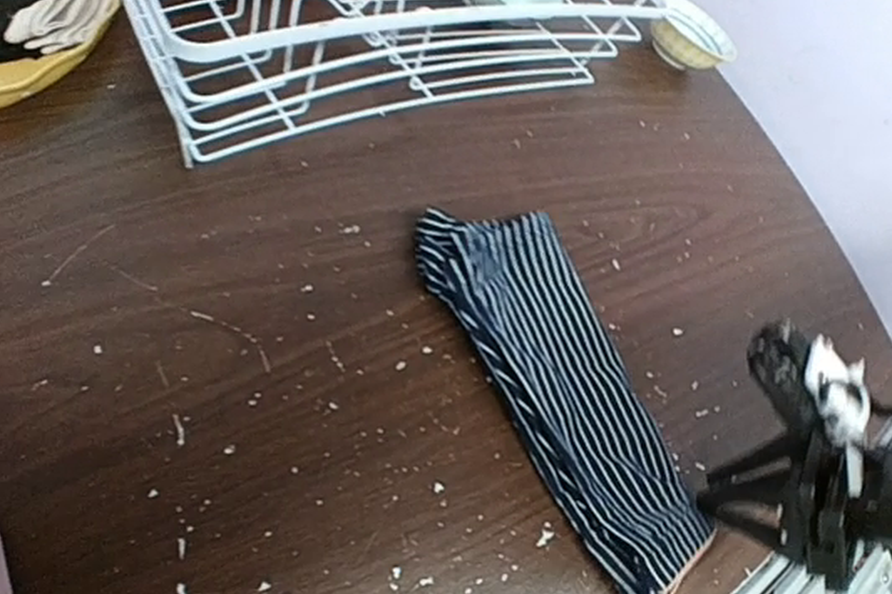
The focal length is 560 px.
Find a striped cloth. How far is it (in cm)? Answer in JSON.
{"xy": [502, 275], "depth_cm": 34.7}
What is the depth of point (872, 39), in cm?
54.0
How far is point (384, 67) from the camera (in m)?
0.386
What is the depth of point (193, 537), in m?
0.226
